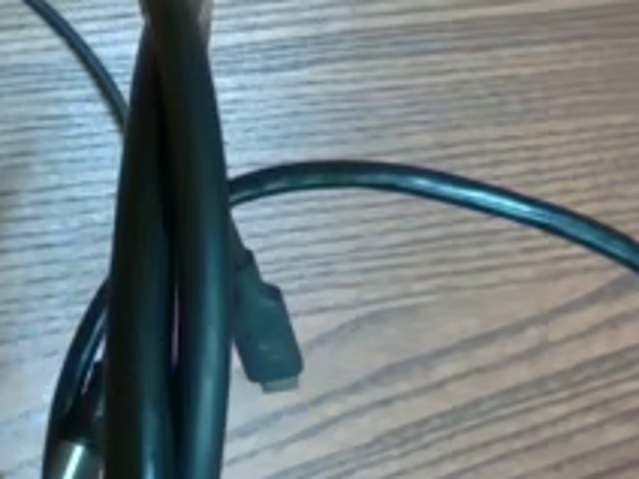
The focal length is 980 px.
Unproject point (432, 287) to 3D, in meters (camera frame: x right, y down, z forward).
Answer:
(0.036, 0.016, 0.342)

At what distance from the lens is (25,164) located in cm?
29.1

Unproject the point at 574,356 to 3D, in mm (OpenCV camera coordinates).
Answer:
(87, 41, 363)

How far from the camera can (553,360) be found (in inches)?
14.19

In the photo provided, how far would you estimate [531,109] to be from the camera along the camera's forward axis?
1.156 feet

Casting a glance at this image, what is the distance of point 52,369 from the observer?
29.7 cm

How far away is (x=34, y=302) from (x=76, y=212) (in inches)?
1.21

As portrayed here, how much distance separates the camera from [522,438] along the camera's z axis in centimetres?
35.7

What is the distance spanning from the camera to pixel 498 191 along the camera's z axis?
1.028 ft

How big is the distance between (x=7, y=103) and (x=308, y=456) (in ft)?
0.493

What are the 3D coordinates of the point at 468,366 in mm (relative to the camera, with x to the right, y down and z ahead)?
(49, 43, 349)

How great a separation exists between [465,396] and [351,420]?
0.042m

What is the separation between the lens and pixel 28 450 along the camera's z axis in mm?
296

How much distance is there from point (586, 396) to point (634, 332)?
0.095 ft

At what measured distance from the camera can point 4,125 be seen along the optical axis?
288 millimetres

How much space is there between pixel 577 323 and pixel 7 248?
199mm

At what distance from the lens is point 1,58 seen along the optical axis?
287 millimetres
